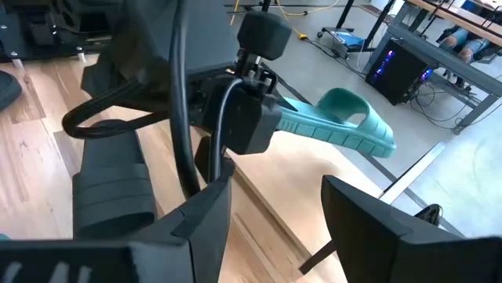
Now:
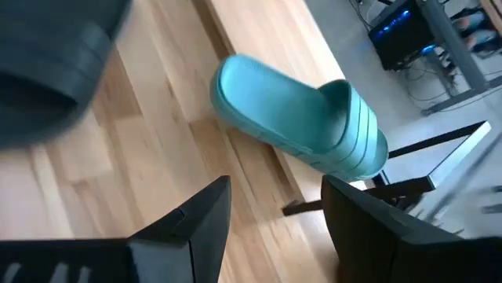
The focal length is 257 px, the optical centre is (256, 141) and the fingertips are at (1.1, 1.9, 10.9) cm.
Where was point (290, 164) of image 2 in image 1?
[293, 229]
